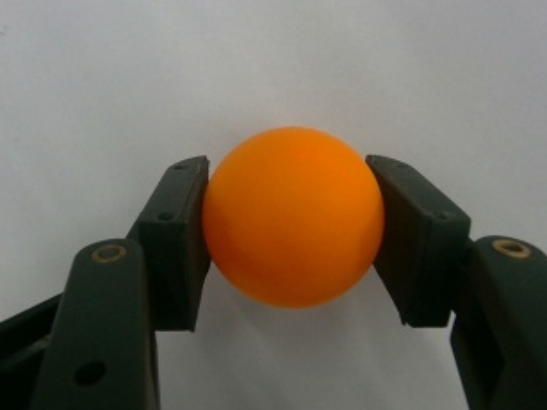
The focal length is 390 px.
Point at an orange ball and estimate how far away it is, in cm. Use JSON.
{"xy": [293, 207], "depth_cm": 8.0}
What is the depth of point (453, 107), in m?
0.117
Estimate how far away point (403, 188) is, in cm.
8.4
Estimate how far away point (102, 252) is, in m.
0.074
